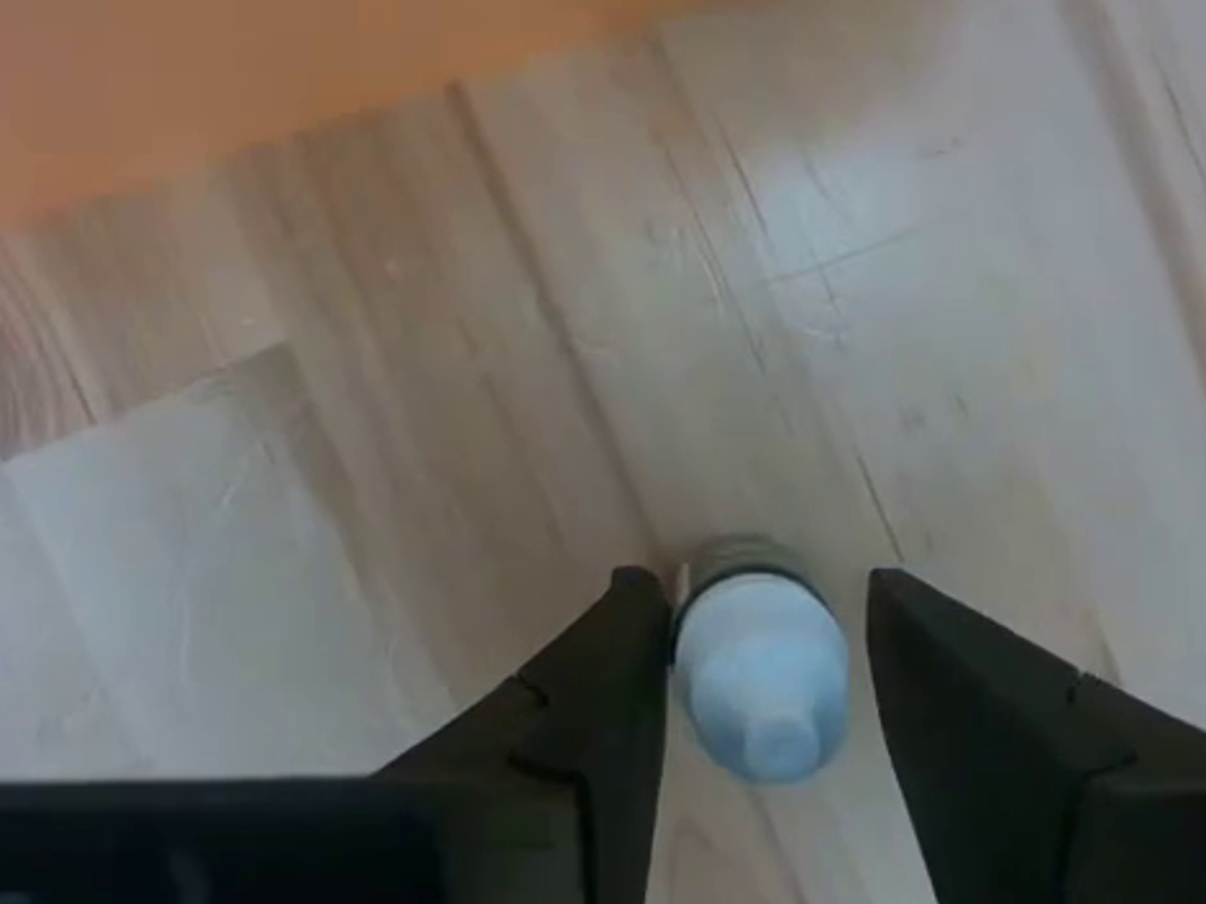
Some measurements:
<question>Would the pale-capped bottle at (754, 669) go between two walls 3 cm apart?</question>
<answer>Yes.</answer>
